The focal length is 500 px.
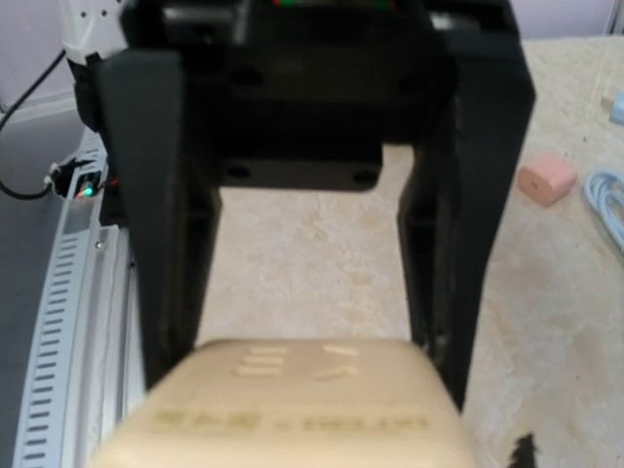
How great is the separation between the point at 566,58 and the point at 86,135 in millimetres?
680

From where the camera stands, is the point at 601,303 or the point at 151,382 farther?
the point at 601,303

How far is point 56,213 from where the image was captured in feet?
1.625

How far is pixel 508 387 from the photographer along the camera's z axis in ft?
1.082

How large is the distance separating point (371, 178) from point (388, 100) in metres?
0.038

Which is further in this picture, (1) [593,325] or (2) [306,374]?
(1) [593,325]

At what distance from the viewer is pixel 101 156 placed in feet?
1.844

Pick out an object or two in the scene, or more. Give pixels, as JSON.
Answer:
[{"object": "pale blue cable", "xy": [604, 206]}]

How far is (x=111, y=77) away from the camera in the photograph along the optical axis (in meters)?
0.101

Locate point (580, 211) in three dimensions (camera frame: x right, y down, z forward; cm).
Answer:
(26.3, -2.2, 44.3)

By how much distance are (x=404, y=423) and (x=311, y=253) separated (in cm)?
36.8

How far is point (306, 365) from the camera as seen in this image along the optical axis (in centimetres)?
8.7

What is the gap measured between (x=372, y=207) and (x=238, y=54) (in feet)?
1.211

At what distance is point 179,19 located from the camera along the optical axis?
0.113 meters

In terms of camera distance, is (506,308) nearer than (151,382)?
No

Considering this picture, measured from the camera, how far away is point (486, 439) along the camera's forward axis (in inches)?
12.03

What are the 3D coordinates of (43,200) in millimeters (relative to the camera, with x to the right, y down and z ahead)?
(-293, -37, 513)

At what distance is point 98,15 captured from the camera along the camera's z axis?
1.256 ft
